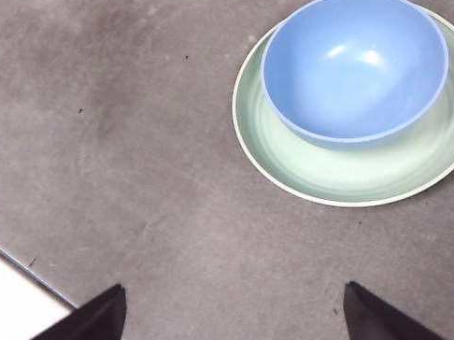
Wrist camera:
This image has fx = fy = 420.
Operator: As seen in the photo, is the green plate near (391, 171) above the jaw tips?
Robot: yes
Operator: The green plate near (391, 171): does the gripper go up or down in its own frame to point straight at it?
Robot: down
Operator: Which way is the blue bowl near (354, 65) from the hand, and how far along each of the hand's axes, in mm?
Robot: right 109 mm, then up 43 mm, then forward 298 mm
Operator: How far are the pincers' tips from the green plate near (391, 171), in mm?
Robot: 257 mm
